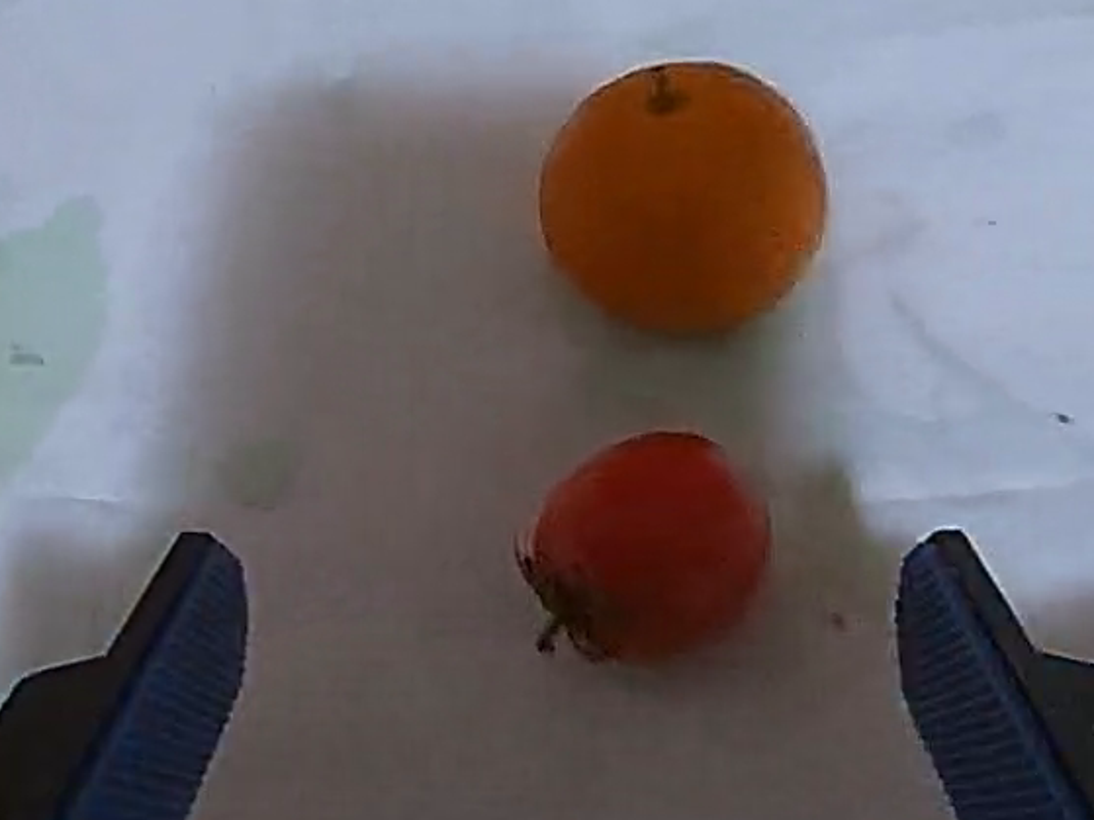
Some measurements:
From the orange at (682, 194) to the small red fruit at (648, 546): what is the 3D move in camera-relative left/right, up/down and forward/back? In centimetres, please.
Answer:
left 0.6 centimetres, down 4.0 centimetres, back 2.6 centimetres
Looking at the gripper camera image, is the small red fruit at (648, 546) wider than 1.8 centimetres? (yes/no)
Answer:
yes
